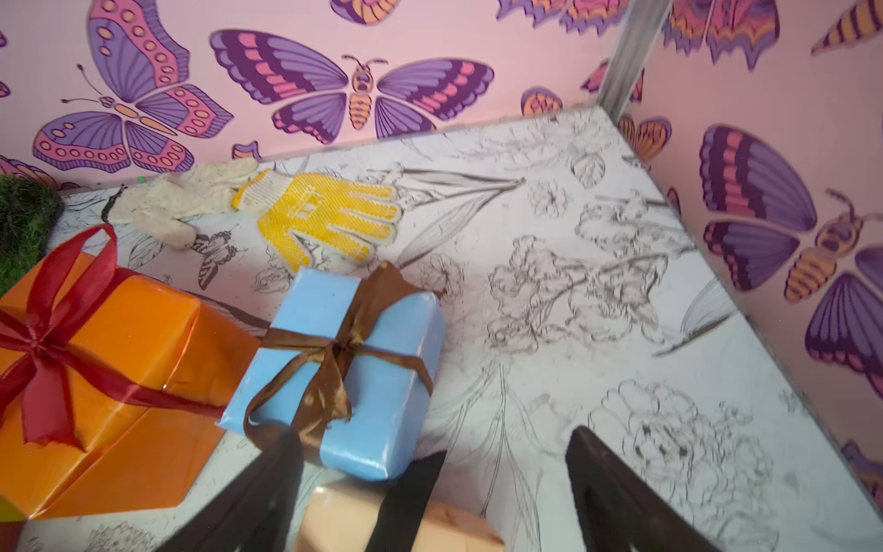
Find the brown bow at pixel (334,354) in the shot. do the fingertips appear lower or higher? lower
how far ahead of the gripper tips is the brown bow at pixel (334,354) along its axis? 115 millimeters
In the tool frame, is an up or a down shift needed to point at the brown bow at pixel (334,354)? down
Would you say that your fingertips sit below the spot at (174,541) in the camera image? no
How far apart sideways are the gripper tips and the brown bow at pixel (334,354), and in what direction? left: 74 millimeters
